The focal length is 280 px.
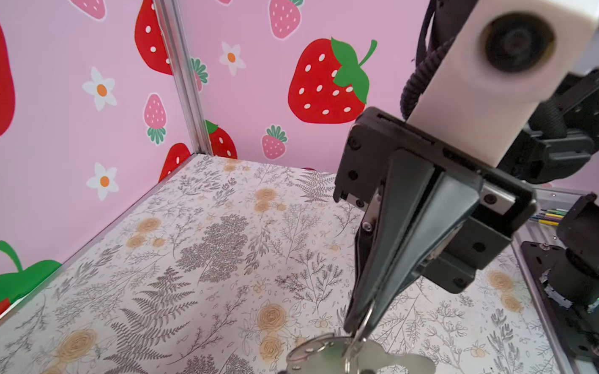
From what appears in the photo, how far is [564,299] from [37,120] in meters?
0.800

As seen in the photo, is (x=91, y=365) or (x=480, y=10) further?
(x=91, y=365)

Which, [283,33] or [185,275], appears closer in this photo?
[185,275]

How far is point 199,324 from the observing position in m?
0.376

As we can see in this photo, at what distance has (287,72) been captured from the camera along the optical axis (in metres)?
0.664

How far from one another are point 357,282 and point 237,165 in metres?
0.614

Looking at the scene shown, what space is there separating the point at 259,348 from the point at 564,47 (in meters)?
0.371

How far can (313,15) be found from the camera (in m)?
0.595

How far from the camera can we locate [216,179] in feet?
2.190

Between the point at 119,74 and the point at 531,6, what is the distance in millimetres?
660

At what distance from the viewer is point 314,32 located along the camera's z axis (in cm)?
60.8

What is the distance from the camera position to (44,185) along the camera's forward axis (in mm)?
476

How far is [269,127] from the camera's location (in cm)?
74.8

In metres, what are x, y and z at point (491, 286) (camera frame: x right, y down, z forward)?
(0.301, 0.145, 0.400)

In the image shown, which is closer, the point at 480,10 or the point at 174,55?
the point at 480,10

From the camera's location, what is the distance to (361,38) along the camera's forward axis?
1.920ft

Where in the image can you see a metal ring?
(367, 315)

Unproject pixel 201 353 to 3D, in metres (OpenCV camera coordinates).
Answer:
(-0.120, 0.193, 0.344)
